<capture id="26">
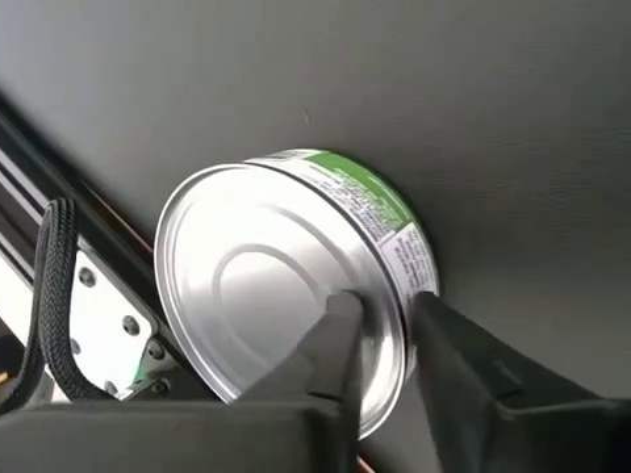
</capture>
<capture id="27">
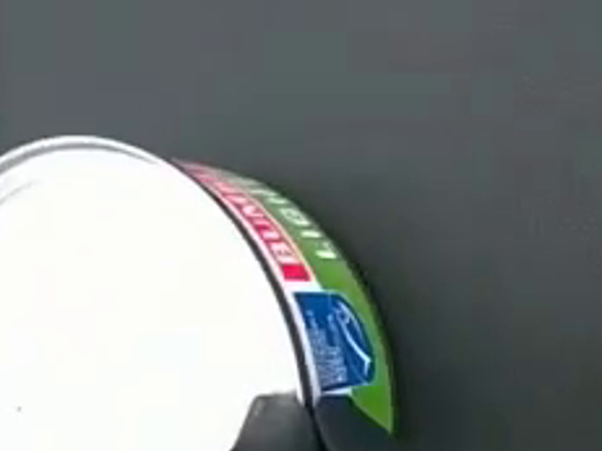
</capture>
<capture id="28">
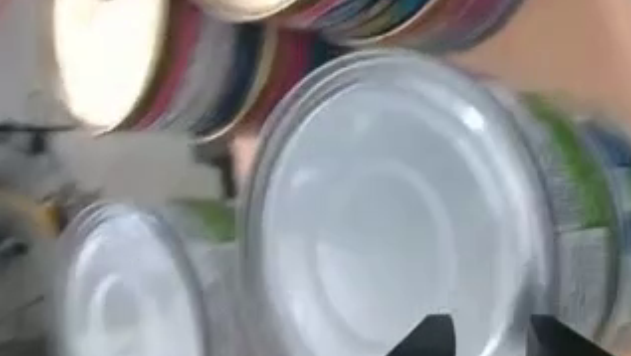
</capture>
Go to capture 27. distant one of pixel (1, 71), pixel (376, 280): pixel (1, 71)
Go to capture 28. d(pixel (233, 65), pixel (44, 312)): 255.2 centimeters
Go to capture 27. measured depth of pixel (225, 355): 11.5 centimeters
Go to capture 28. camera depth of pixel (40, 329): 254.0 centimeters
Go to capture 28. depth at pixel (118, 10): 21.8 centimeters
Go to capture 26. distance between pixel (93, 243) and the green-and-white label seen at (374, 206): 13.6 centimeters
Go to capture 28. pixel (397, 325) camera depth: 12.5 centimeters
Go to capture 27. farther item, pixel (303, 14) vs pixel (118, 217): pixel (303, 14)
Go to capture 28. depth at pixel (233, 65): 22.5 centimeters
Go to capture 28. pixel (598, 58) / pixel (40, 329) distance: 265.8 centimeters
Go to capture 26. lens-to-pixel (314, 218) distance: 9.8 centimeters
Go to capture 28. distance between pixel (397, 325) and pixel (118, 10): 14.4 centimeters
